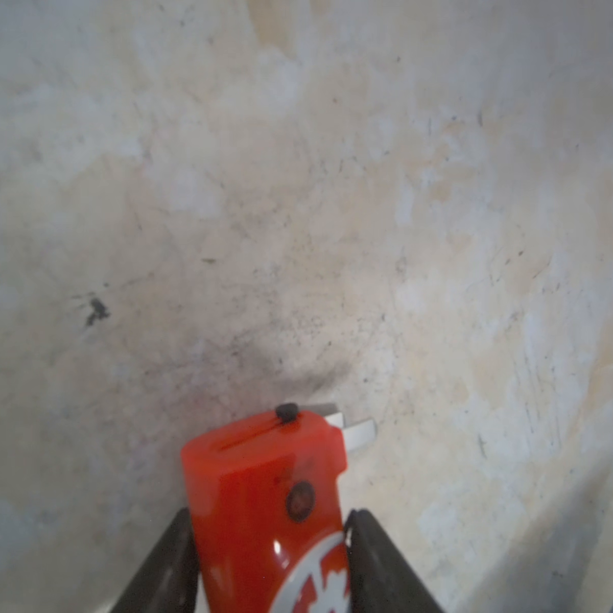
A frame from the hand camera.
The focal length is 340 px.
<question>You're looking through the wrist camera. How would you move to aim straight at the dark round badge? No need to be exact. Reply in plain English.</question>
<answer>Shift 1 cm right and 3 cm up.</answer>
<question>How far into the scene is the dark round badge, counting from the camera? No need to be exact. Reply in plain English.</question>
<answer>Approximately 7 cm.</answer>
